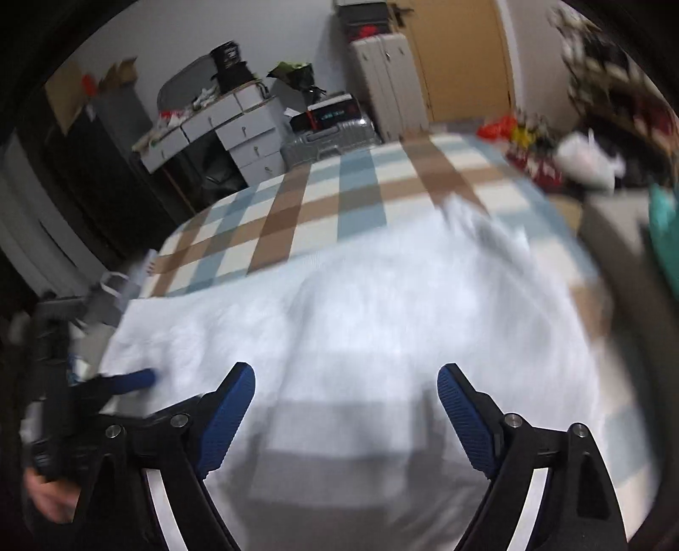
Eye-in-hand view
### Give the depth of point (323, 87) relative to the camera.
134.7 centimetres

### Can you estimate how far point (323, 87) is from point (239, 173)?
82.0 centimetres

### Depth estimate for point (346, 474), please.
12.5 centimetres

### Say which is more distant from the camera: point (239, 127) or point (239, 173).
point (239, 173)

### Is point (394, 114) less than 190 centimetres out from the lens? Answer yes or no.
yes

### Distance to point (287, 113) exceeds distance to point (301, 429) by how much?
109.8 centimetres

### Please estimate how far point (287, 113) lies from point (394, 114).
61.9 centimetres

